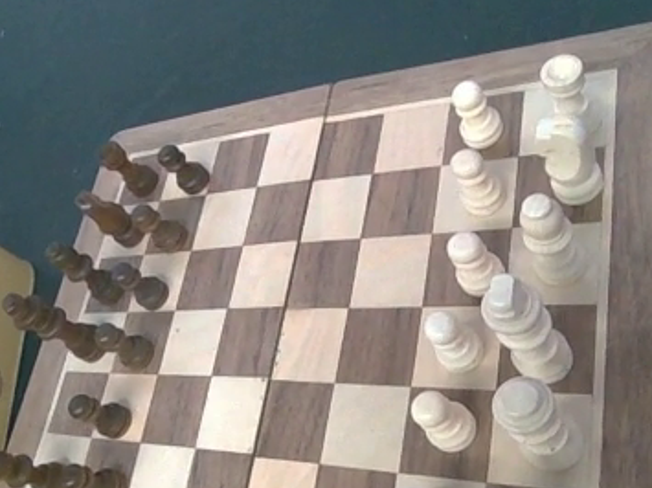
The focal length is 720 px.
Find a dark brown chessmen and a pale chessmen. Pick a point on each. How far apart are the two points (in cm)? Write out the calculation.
Dark brown chessmen: pixel (191, 177), depth: about 34.6 cm
Pale chessmen: pixel (515, 310), depth: about 19.1 cm
Gap in the image plane: about 12.0 cm
Depth gap = 34.6 - 19.1 = 15.5 cm
Distance = sqrt(gap in the image plane^2 + depth gap^2) = sqrt(12.0^2 + 15.5^2) = 19.6 cm
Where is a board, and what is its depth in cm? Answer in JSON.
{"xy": [269, 452], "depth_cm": 27.1}
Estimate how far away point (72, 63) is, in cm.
51.7
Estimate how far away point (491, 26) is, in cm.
33.1
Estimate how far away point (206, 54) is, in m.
0.436
